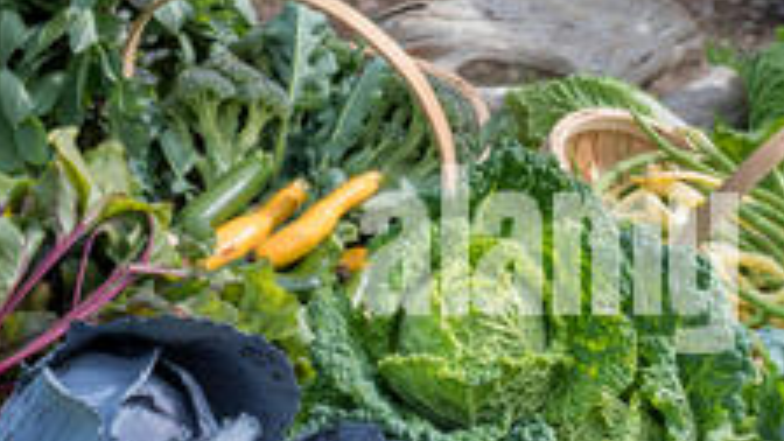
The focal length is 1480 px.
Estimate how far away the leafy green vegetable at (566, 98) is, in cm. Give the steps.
Edge pixels: (497, 127), (648, 93)
True span ≈ 27.3 cm
Span in pixels = √((648 - 497)² + (127 - 93)²) = 155 px
Depth = focal length · true span / span in pixels = 1480 · 27.3 / 155 = 260.7 cm
